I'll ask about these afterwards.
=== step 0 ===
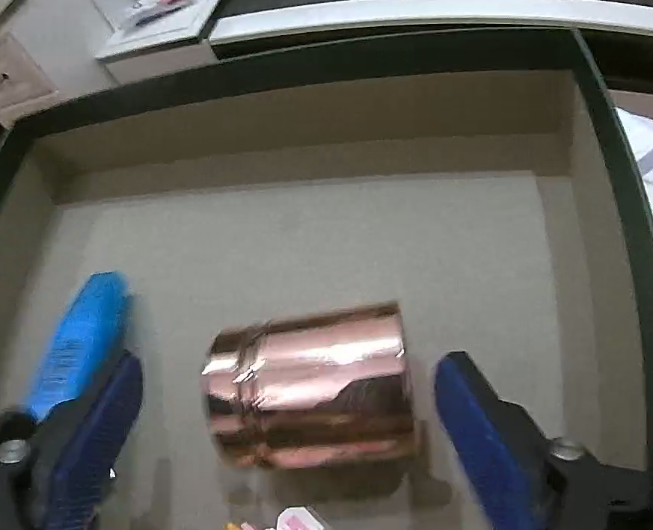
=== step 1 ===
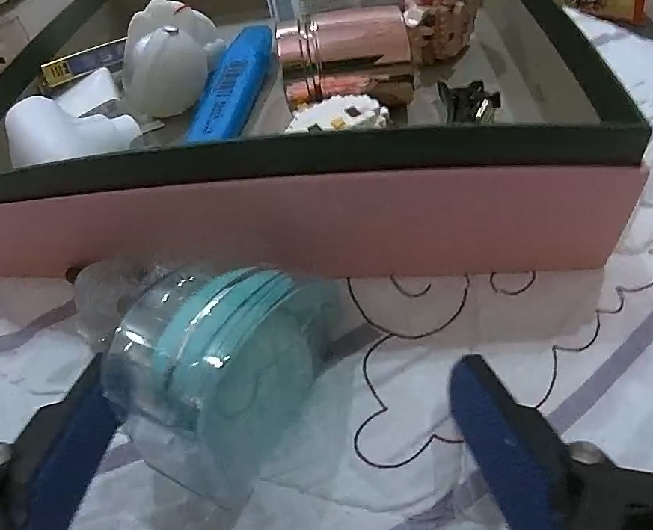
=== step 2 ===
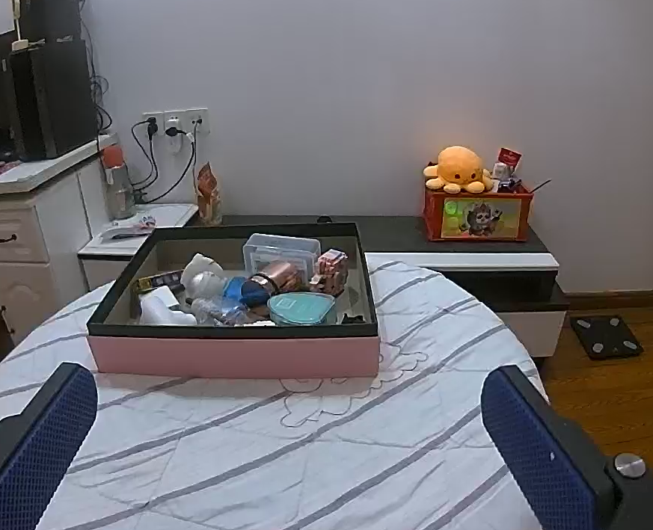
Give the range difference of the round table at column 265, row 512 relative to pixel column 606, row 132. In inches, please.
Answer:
-43.7
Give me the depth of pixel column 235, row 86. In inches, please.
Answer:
56.0
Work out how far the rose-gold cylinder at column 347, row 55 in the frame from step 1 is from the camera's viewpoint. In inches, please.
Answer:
6.7
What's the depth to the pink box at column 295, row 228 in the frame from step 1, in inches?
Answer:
5.3
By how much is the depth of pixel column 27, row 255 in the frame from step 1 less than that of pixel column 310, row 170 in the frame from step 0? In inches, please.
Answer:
1.6
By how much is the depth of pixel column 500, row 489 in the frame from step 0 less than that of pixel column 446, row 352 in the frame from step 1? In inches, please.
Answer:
2.3
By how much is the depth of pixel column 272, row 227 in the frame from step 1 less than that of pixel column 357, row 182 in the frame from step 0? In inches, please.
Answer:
2.3
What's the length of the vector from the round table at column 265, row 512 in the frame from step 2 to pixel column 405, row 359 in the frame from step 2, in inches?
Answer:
8.2
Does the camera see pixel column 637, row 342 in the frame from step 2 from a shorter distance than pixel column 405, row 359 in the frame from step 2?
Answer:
no
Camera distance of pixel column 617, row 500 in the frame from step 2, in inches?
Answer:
2.5
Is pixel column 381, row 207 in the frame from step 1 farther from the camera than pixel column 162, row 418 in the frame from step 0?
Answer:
no
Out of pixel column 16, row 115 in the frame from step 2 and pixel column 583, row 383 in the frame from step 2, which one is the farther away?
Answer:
pixel column 583, row 383 in the frame from step 2
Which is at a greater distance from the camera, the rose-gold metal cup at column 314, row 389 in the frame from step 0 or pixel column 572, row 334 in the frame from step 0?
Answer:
pixel column 572, row 334 in the frame from step 0
